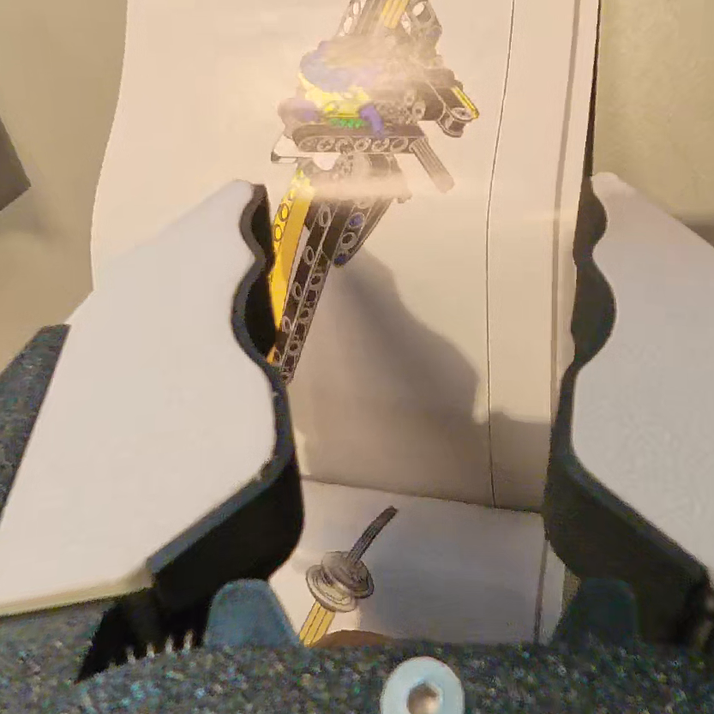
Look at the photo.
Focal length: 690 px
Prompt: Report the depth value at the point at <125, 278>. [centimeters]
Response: About 10.2 cm.

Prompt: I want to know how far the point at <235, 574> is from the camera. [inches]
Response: About 3.0 in.

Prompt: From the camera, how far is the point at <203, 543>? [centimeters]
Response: About 7.2 cm.

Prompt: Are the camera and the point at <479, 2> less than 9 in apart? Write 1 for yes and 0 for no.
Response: 1

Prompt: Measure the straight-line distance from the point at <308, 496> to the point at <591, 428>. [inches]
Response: About 4.7 in.

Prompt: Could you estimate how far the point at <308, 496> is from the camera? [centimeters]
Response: About 18.7 cm.

